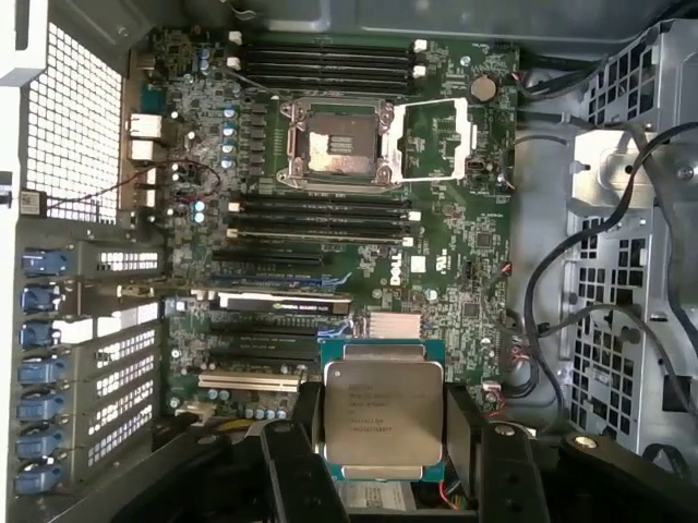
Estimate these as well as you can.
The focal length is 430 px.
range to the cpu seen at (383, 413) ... 16 centimeters
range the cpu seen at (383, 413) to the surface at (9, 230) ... 20 centimeters
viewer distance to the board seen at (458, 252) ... 36 centimeters
